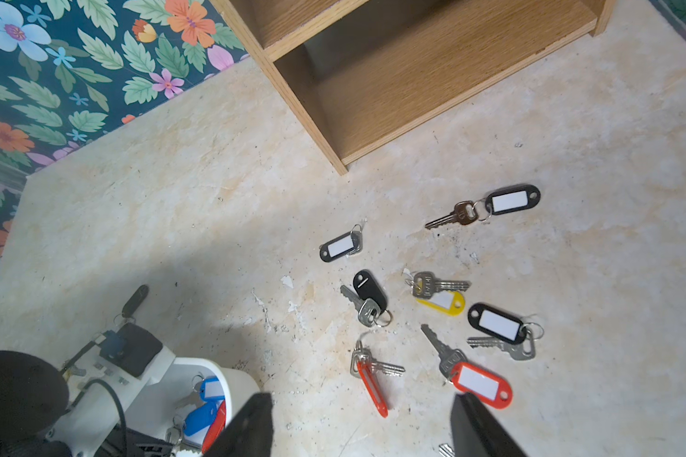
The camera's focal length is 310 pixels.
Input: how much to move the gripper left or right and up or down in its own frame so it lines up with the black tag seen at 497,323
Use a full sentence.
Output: It's 124 mm right and 98 mm down in the gripper's frame.
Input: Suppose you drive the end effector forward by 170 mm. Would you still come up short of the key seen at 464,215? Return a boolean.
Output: true
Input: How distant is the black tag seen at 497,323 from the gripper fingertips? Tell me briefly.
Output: 216 mm from the fingertips.
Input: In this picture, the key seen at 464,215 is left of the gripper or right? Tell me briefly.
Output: right
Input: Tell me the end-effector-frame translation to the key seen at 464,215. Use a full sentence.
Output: It's 110 mm right, 38 mm down and 228 mm forward in the gripper's frame.
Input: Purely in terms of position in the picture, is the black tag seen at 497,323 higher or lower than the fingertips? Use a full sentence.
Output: The black tag seen at 497,323 is higher in the picture.
